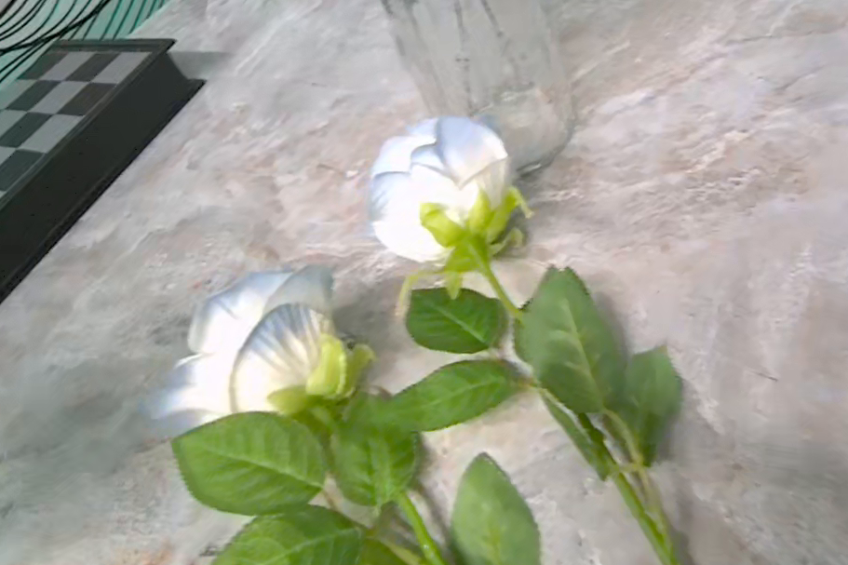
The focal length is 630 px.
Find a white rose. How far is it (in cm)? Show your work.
Location: (440, 164)
Edge pixels: (377, 236), (492, 130)
Span in pixels = √((492 − 377)² + (236 − 130)²) = 156 px
Physical span ≈ 6.9 cm
Depth = focal length × physical span / span in pixels = 630 × 6.9 / 156 = 27.9 cm
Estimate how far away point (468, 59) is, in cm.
29.9
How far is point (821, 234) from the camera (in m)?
0.269
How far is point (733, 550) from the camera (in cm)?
20.9
